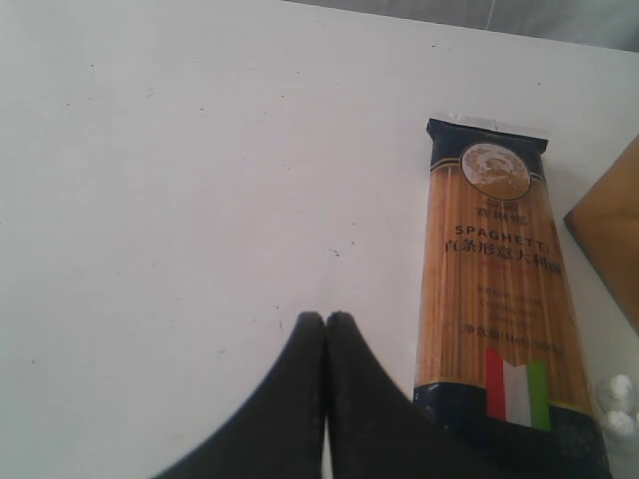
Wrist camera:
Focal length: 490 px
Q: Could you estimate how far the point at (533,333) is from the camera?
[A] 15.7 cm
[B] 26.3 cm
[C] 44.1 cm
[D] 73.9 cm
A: [B]
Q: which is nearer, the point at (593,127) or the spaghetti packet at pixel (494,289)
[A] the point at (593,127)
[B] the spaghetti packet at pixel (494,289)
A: [B]
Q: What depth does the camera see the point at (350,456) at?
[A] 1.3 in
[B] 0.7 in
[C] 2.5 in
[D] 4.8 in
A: [C]
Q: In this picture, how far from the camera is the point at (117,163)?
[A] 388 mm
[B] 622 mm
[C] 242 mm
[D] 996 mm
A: [A]
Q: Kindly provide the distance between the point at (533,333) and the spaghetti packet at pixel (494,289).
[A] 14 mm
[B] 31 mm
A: [B]
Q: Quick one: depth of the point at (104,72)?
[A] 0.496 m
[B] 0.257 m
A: [A]
